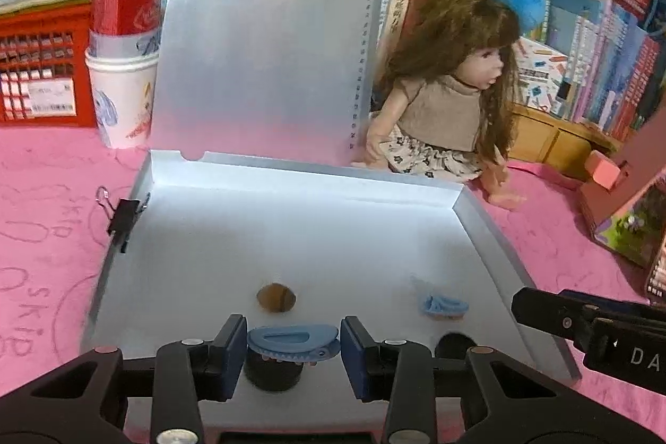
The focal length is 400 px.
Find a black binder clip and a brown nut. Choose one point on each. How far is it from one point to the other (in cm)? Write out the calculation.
Black binder clip: at (123, 219), depth ≈ 24.3 cm
Brown nut: at (276, 297), depth ≈ 24.4 cm
Difference across the image ≈ 11.2 cm
Depth difference = 24.4 - 24.3 = 0.1 cm
Total distance = √(difference across the image² + depth difference²) = √(11.2² + 0.1²) = 11.2 cm
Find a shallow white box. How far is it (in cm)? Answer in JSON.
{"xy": [171, 192], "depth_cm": 32.1}
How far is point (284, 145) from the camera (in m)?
0.400
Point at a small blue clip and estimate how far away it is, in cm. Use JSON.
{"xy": [443, 305], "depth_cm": 26.9}
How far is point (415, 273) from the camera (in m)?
0.301
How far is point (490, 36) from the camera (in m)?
0.322
